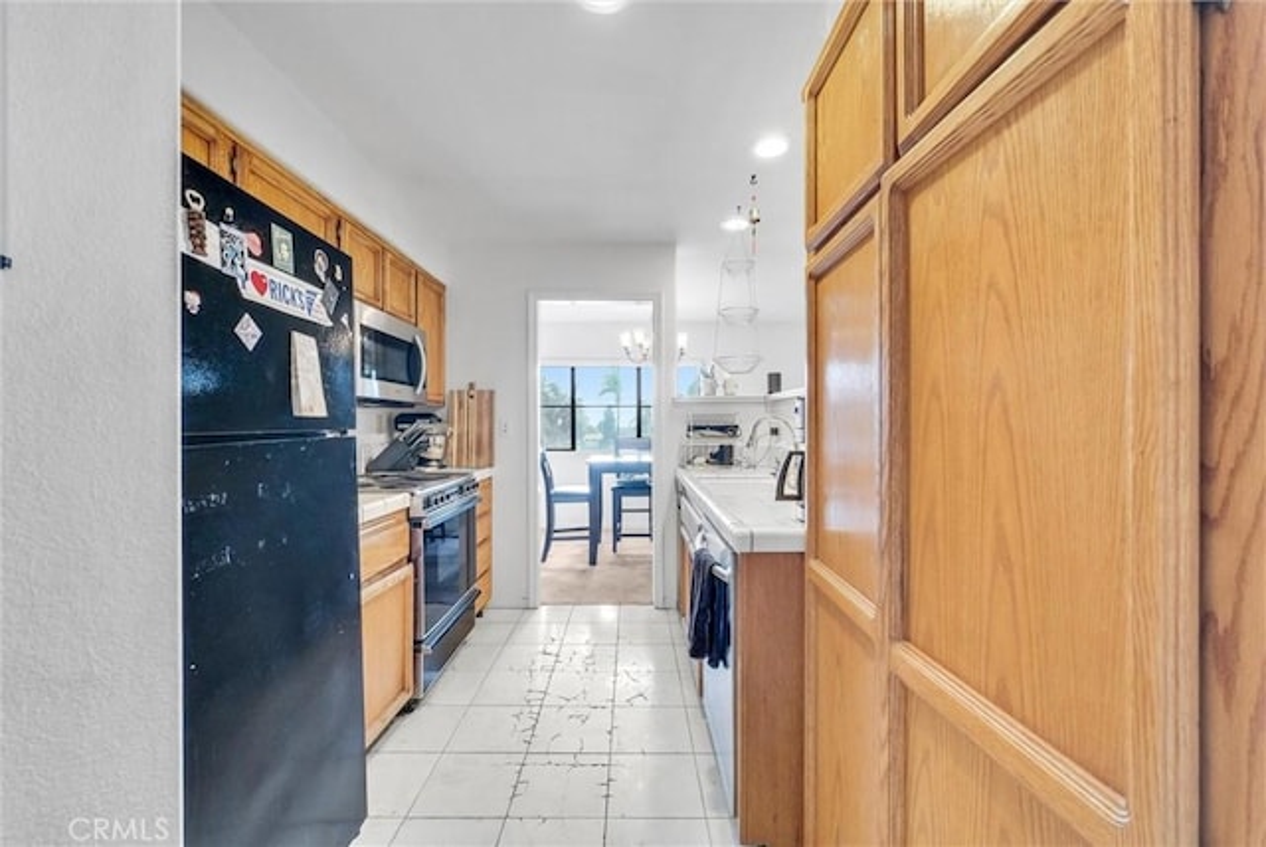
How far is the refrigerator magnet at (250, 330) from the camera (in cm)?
115.4
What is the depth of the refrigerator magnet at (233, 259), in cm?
111.8
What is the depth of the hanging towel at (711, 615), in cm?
170.7
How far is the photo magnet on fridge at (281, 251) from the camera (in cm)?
127.7
